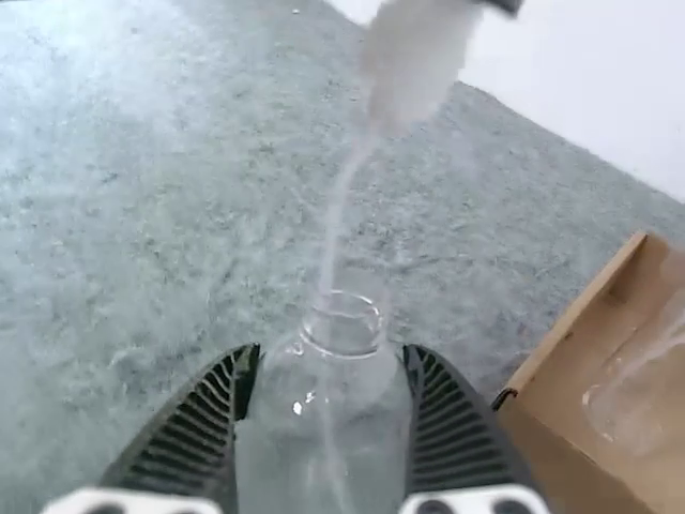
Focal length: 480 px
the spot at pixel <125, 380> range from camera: 22.7 centimeters
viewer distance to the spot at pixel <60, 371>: 22.4 centimeters
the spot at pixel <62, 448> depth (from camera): 20.2 centimeters
